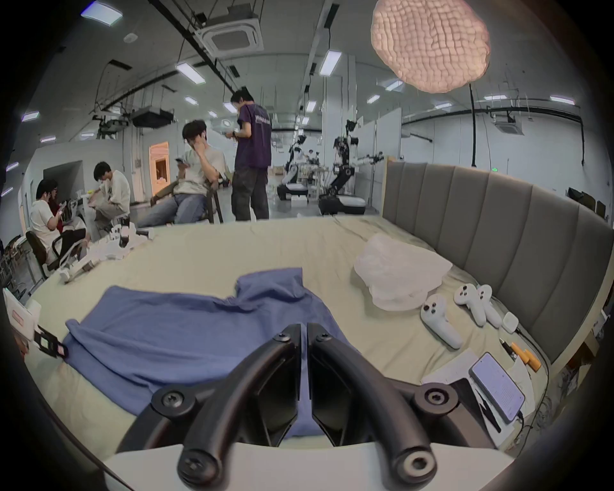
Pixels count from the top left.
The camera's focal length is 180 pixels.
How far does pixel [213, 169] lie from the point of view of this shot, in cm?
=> Around 129.2 centimetres.
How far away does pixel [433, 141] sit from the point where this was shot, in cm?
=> It's roughly 561.1 centimetres from the lens.
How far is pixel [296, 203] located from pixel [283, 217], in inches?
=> I get 29.4 inches.
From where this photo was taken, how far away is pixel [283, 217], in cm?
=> About 280.2 centimetres.
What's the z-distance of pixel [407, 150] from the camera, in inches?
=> 271.6 inches.
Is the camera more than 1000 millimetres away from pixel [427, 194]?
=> no
